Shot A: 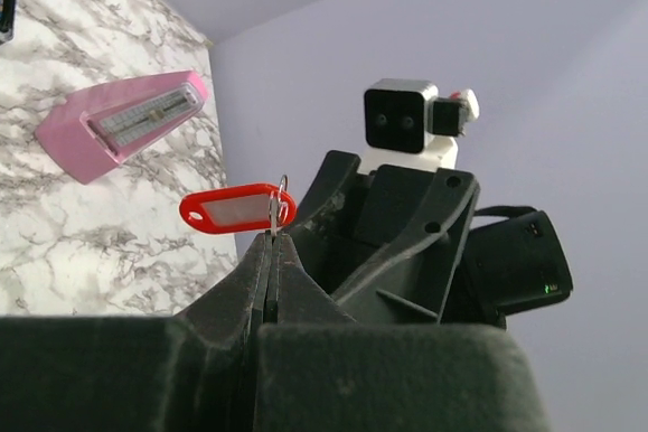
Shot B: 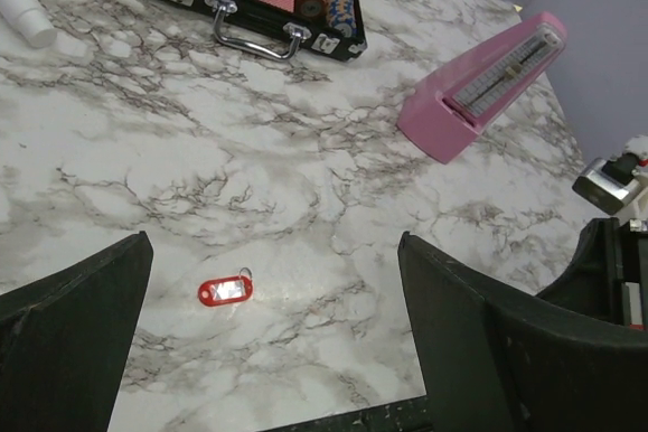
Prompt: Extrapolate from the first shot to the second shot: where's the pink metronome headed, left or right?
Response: Right.

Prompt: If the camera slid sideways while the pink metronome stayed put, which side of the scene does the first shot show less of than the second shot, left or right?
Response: Left.

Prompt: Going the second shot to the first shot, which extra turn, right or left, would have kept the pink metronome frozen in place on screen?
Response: Left.

